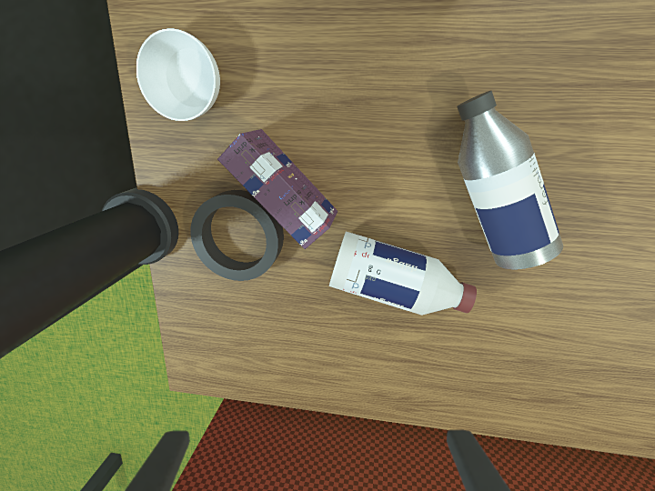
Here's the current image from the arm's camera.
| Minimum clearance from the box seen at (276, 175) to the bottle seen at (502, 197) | 5.1 in |
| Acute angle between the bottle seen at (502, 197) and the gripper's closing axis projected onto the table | 63° |
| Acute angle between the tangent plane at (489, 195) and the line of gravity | 54° |
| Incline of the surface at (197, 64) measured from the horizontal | 0° |
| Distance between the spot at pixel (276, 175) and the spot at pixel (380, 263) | 5.2 in |
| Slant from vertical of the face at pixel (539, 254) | 84° |
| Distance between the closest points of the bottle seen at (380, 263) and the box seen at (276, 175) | 0.7 in |
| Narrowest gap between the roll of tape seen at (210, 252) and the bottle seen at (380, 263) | 2.6 in |
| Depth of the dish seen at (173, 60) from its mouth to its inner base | 1.2 in |
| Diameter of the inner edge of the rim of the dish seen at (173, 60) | 3.0 in |
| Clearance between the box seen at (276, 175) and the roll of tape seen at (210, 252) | 0.8 in |
